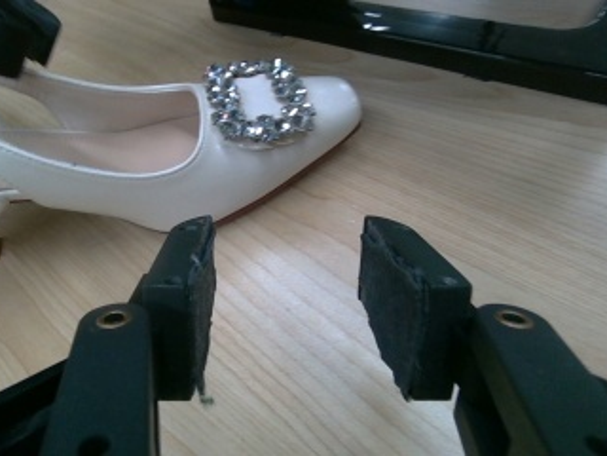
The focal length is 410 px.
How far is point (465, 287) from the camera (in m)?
0.070
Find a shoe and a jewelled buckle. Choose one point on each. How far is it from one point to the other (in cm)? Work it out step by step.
Shoe: at (160, 156), depth ≈ 20.8 cm
Jewelled buckle: at (266, 130), depth ≈ 16.4 cm
Offset across the image ≈ 5.2 cm
Depth offset = 20.8 - 16.4 = 4.4 cm
Total distance = sqrt(offset across the image^2 + depth offset^2) = sqrt(5.2^2 + 4.4^2) = 6.8 cm
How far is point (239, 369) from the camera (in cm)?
15.1
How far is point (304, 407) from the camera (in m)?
0.139
